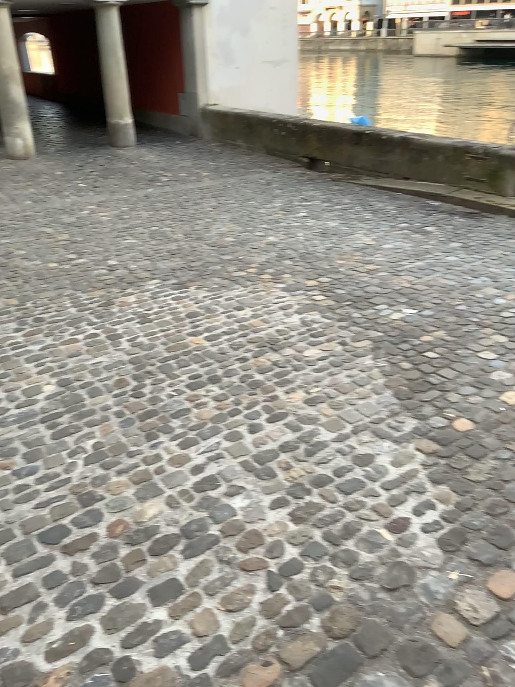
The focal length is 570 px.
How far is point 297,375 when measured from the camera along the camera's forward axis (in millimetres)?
2959

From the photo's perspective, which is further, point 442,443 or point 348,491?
point 442,443

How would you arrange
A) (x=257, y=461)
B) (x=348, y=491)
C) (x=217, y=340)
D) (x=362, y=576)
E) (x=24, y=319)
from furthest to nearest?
(x=24, y=319), (x=217, y=340), (x=257, y=461), (x=348, y=491), (x=362, y=576)

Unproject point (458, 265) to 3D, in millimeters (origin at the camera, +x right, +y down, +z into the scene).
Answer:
(1578, -598, 4516)

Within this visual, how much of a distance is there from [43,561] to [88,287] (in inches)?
98.4

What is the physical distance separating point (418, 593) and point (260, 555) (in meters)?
0.50

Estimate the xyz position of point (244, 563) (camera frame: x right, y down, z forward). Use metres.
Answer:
(-0.05, 0.72, 1.85)

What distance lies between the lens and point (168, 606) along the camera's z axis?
67.5 inches

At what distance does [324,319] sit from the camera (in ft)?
11.8

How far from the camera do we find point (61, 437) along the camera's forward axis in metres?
2.46

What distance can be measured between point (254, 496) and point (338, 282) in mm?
2371

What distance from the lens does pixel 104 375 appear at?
9.63 ft

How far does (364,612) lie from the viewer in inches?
66.4

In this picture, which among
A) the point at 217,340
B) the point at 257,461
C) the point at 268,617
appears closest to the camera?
the point at 268,617

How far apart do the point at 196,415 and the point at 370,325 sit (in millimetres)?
1396

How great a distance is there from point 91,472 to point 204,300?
5.91 ft

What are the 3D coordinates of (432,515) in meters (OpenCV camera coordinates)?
(0.62, 0.62, 2.04)

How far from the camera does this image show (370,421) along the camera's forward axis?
8.49ft

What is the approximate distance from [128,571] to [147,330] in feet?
5.94

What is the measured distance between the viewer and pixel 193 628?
5.41ft

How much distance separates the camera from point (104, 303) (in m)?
3.80

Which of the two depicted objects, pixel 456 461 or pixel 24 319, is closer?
pixel 456 461

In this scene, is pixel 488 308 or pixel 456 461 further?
pixel 488 308
